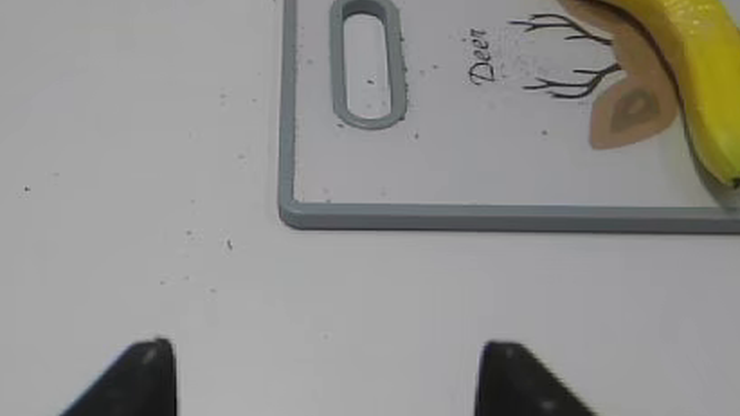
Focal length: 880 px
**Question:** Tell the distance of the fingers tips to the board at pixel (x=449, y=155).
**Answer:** 33.8 cm.

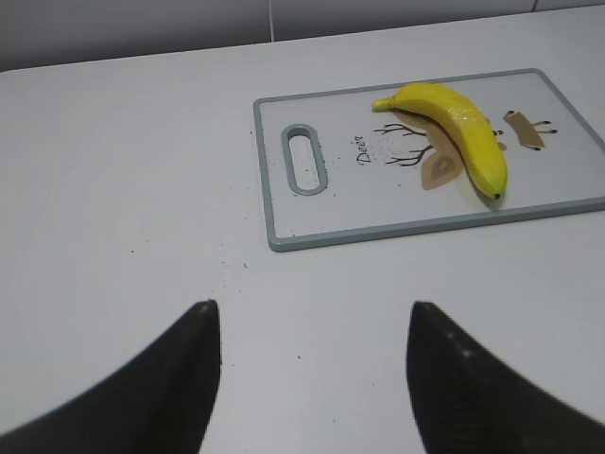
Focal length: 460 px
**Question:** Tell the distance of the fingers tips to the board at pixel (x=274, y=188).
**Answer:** 35.7 cm.

